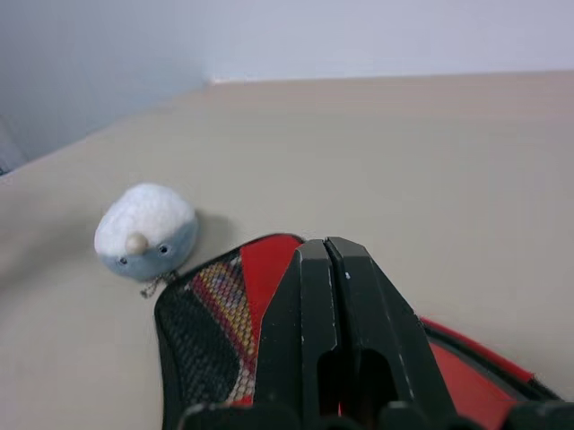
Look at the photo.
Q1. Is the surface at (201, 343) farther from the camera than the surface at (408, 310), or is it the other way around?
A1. The surface at (201, 343) is the farther one.

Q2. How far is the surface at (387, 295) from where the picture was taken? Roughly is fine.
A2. 7 centimetres, roughly.

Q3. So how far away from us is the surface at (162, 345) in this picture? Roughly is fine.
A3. Approximately 20 centimetres.

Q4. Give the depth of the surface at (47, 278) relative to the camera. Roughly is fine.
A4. That's 30 centimetres.

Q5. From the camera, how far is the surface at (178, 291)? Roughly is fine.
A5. Close to 22 centimetres.

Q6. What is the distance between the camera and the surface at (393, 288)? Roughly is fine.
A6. I'd estimate 7 centimetres.

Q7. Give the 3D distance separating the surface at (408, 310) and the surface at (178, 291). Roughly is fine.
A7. About 18 centimetres.

